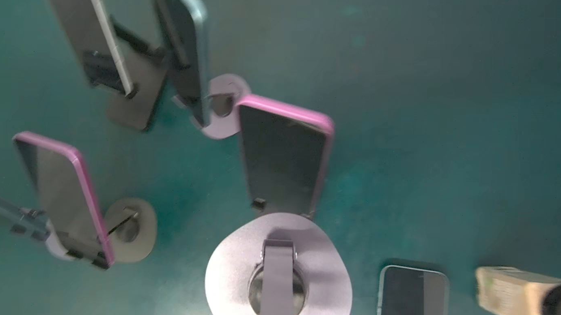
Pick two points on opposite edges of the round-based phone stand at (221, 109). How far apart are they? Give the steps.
Physical size ≈ 9.0 cm
Endpoints: (208, 137), (239, 77)
Size in the image = √((239 − 208)² + (137 − 77)²) = 68 px
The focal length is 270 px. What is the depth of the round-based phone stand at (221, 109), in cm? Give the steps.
Distance = focal length × physical size ÷ size in the image = 270 × 9.0 ÷ 68 = 35.7 cm
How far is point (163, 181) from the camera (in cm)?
38.5
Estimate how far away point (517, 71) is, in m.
0.331
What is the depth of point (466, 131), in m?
0.333
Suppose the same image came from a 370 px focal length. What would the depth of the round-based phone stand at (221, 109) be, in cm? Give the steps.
Distance = focal length × physical size ÷ size in the image = 370 × 9.0 ÷ 68 = 49.0 cm
